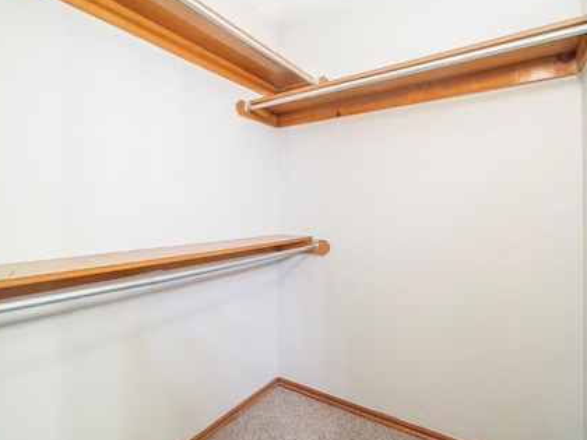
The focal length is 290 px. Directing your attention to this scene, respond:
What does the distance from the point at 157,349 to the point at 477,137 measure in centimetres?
163

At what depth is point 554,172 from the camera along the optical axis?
3.55 ft

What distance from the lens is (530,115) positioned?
3.63 feet

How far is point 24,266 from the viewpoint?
0.83 meters

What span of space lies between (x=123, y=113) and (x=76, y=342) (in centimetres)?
83

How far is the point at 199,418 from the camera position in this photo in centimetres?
139

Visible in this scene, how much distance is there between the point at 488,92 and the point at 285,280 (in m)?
1.40

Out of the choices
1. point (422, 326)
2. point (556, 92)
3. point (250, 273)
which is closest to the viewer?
point (556, 92)

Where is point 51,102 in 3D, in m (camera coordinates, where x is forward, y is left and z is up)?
(0.91, 0.78, 0.38)

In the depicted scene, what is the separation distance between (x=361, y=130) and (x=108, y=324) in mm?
1408

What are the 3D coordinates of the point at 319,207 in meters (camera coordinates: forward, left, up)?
(1.65, -0.15, 0.08)

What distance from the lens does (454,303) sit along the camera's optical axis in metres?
1.29

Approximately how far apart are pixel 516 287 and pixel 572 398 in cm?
44

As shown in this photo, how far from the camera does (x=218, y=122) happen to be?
1438 millimetres

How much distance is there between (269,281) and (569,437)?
145 centimetres

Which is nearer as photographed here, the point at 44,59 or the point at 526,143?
the point at 44,59

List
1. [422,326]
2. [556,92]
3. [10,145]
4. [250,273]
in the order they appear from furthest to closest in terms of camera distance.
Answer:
[250,273]
[422,326]
[556,92]
[10,145]

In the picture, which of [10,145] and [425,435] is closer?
[10,145]

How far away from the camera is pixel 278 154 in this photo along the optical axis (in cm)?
179

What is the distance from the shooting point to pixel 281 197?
180cm

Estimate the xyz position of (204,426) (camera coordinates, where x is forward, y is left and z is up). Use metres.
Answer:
(1.42, 0.43, -0.99)

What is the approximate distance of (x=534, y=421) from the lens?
1.17 metres

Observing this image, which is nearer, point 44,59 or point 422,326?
point 44,59
